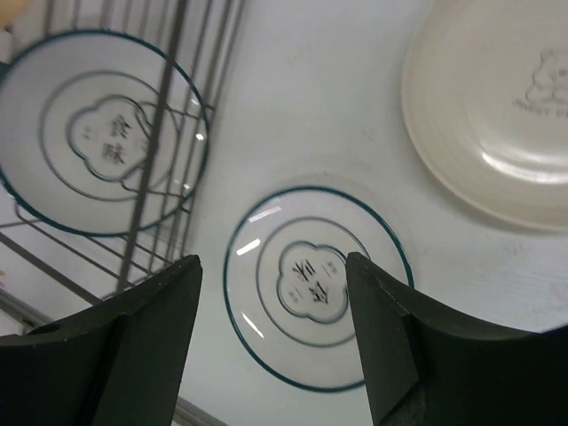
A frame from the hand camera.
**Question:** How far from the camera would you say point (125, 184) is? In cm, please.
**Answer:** 32.7 centimeters.

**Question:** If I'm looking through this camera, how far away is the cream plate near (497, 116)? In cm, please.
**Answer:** 24.0 centimeters.

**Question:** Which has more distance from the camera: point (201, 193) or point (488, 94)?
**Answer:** Point (201, 193).

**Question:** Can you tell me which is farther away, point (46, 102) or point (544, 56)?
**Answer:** Point (46, 102).

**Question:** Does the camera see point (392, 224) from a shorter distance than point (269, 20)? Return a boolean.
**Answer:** True

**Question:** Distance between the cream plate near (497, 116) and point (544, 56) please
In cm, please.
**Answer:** 4.5 centimeters.

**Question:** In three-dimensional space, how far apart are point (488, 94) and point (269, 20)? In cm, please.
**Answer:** 21.0 centimeters.

